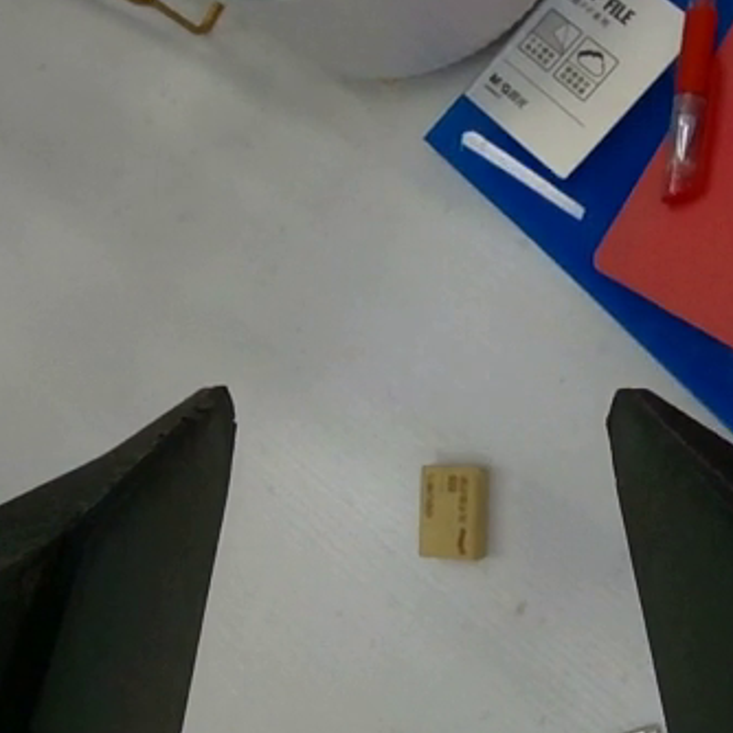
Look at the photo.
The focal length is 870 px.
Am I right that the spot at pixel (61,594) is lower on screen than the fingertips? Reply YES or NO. YES.
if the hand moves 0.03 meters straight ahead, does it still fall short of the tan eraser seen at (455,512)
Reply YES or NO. YES
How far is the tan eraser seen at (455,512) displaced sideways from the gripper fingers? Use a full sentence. The left-right offset of the tan eraser seen at (455,512) with respect to the end effector is 0.4 inches to the right.
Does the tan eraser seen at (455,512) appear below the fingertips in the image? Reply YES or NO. YES.
